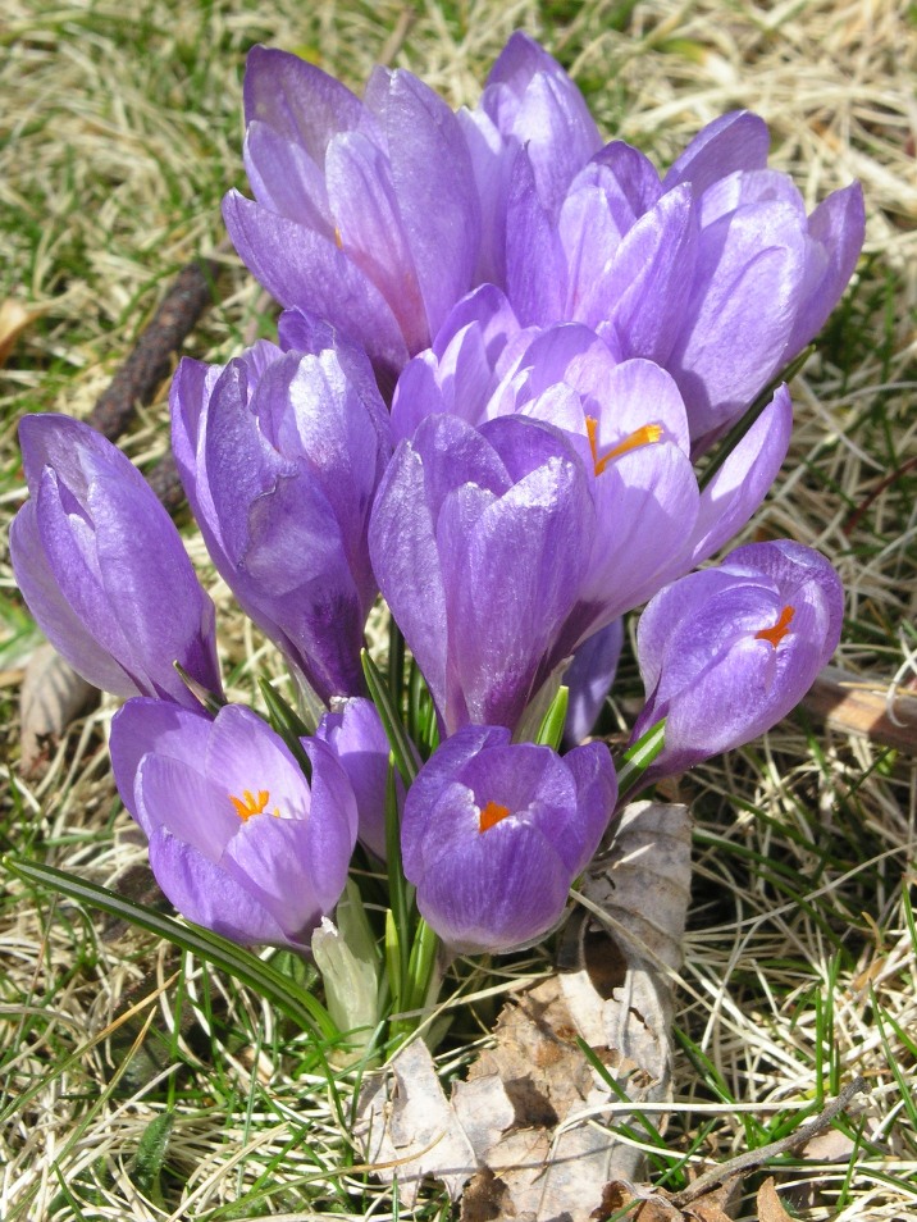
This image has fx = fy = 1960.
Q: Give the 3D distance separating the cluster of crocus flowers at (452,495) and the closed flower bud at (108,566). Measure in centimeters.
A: 5.9 centimeters.
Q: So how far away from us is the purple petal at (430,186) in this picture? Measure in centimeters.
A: 33.7 centimeters.
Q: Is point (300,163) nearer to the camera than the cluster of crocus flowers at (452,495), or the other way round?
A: The cluster of crocus flowers at (452,495).
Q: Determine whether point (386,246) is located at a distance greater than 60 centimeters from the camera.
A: No.
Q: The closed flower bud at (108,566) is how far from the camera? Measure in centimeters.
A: 31.5 centimeters.
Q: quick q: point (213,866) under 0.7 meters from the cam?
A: Yes.
